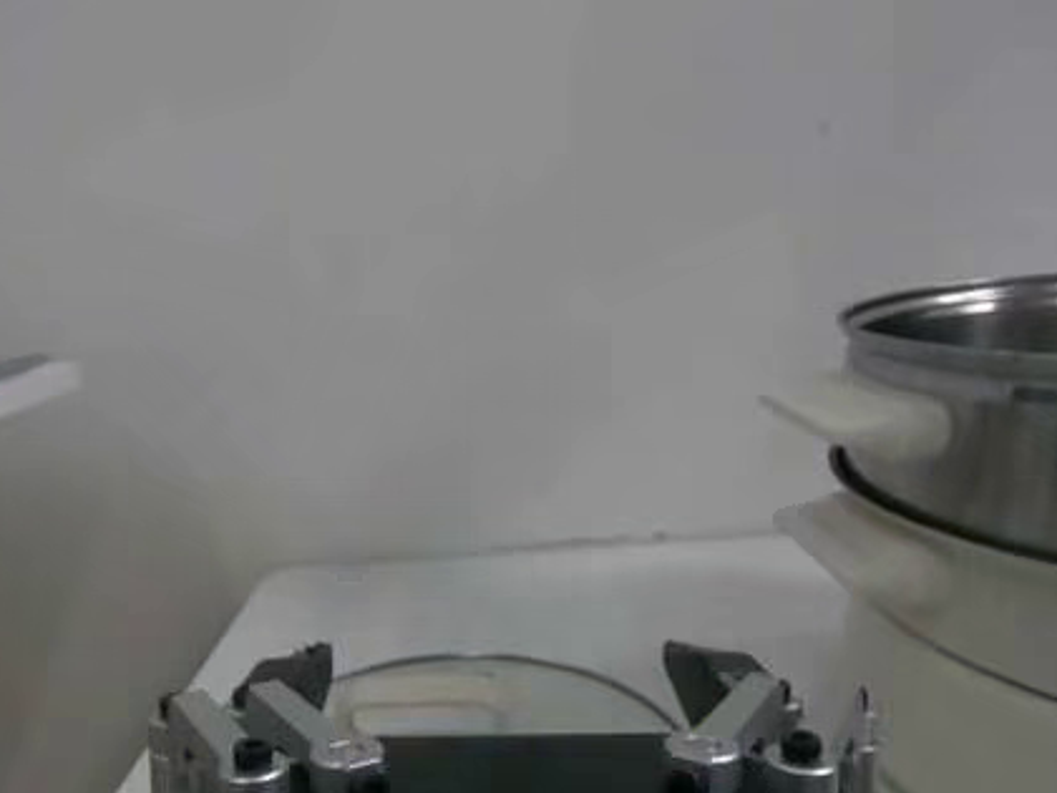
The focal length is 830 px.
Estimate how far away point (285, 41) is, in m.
0.630
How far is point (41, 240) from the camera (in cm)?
68.4
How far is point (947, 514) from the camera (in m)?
0.325
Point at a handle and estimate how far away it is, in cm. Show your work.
Location: (872, 419)
Edges: (782, 390), (948, 442)
Size in pixels = √((948 - 782)² + (442 - 390)²) = 174 px
Physical size ≈ 7.5 cm
Distance = focal length · physical size / size in pixels = 830 · 7.5 / 174 = 35.8 cm
